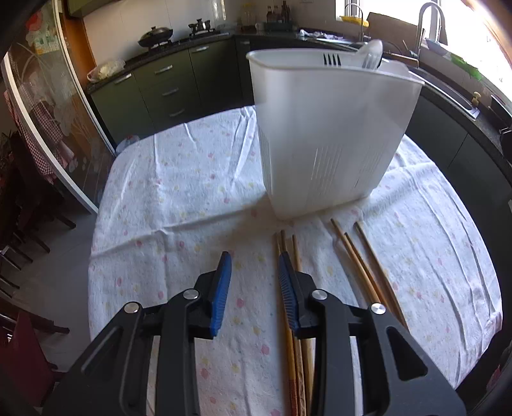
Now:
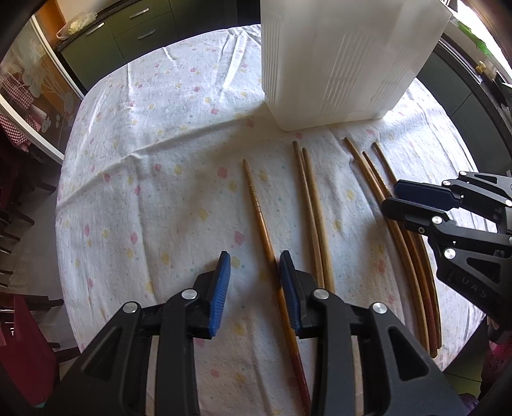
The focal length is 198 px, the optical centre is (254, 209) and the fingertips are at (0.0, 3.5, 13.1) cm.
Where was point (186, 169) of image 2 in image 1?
[203, 248]
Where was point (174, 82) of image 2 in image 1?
[194, 166]
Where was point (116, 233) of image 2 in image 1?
[145, 289]
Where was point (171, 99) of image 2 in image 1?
[192, 183]
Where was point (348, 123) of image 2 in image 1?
[335, 207]
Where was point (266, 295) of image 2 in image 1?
[257, 345]
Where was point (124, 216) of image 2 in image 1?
[153, 278]
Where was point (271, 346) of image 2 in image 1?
[260, 383]
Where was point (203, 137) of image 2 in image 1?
[217, 223]
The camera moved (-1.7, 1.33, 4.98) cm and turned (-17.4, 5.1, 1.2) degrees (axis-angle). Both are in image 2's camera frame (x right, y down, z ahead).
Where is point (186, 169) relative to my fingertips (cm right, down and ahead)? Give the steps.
Same point in image 1: (203, 248)
Lens distortion: too large to triangulate
Depth by eye ~ 14.9 cm
Right of the camera ~ -5.4 cm
Down from the camera ~ -3.2 cm
From the fingertips = (right, down, depth) - fingertips = (-5.4, -3.2, 14.9) - (0.0, 3.5, 13.1) = (-5.4, -6.7, 1.8) cm
If I closed now, would that point be between the fingertips? no
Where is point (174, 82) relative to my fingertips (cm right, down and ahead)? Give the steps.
Same point in image 1: (194, 166)
Lens distortion: too large to triangulate
Depth by eye ~ 18.7 cm
Right of the camera ~ -9.6 cm
Down from the camera ~ -15.4 cm
From the fingertips = (right, down, depth) - fingertips = (-9.6, -15.4, 18.7) - (0.0, 3.5, 13.1) = (-9.6, -18.9, 5.6) cm
If I closed now, would that point be between the fingertips? no
